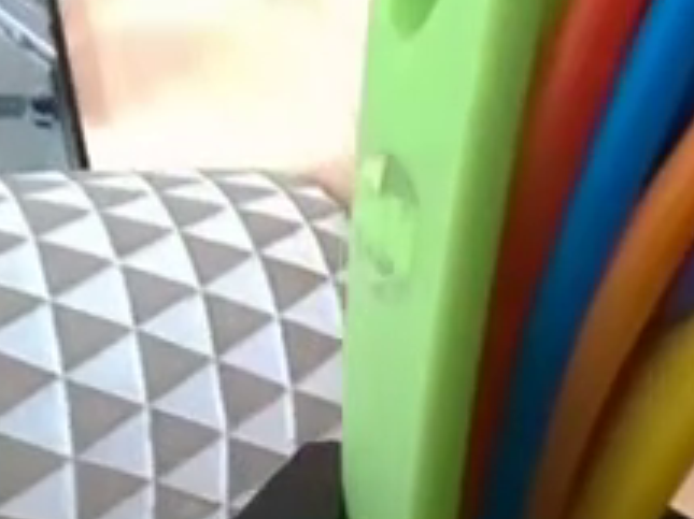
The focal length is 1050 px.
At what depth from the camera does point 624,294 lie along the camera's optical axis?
6.2cm

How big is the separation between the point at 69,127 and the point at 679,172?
1.613 feet

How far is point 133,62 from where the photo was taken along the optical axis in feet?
1.413

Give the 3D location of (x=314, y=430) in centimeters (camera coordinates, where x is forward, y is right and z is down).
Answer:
(24.6, -0.8, 4.1)

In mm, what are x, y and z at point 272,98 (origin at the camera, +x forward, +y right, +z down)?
(322, -23, -49)

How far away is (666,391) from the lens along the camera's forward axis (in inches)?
2.51

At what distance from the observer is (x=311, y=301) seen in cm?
25.6

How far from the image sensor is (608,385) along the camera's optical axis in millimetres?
64

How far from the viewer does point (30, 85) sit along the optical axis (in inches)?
22.71

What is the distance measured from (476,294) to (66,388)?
0.173 m

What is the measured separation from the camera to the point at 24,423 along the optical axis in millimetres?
214

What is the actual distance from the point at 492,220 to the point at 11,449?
17.5 centimetres

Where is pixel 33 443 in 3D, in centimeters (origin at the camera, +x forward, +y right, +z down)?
(21.4, -6.5, 3.8)

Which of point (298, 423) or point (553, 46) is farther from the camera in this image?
point (298, 423)

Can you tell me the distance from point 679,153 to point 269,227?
0.211 meters

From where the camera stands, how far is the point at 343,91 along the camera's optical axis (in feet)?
0.933

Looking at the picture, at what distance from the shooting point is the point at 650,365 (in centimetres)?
6.5
